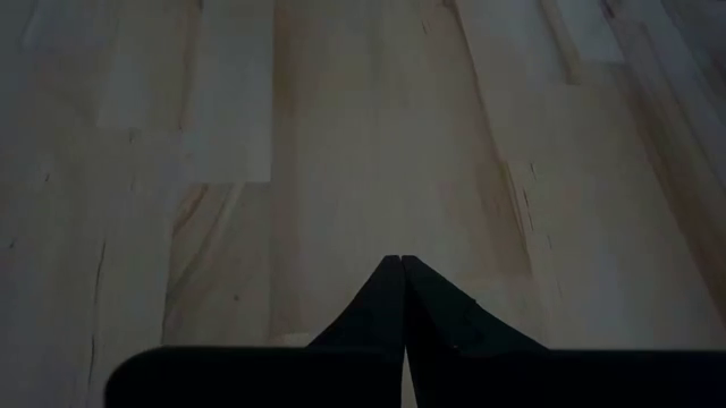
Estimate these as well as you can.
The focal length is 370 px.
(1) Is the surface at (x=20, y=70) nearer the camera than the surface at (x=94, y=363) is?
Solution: no
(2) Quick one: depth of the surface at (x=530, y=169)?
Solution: approx. 0.229m
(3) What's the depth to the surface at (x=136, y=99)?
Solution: approx. 0.205m
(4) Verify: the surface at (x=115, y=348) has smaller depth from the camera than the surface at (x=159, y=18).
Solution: yes
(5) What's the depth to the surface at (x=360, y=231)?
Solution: approx. 0.193m
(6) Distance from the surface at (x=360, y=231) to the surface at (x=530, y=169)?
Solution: approx. 0.117m
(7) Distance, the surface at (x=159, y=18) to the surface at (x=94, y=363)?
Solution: approx. 0.202m
